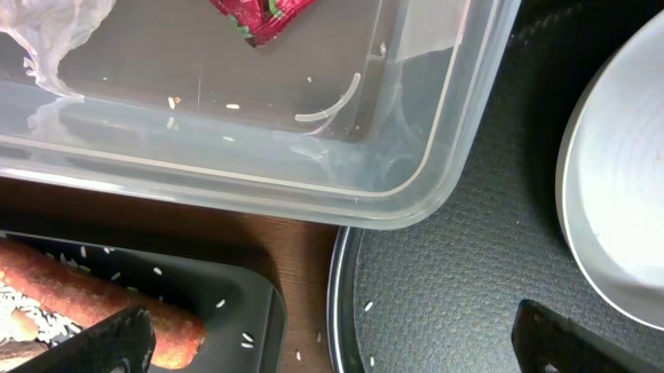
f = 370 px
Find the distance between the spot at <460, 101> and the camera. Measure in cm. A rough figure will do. Depth: 9 centimeters.
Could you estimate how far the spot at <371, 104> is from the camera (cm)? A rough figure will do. That's 19 centimeters.
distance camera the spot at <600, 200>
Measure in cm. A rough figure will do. I'd estimate 20 centimeters.
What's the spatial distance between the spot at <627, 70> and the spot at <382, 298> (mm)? ~177 millimeters
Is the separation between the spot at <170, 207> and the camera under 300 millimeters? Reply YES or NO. YES
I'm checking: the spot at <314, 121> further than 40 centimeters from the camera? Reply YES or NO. NO
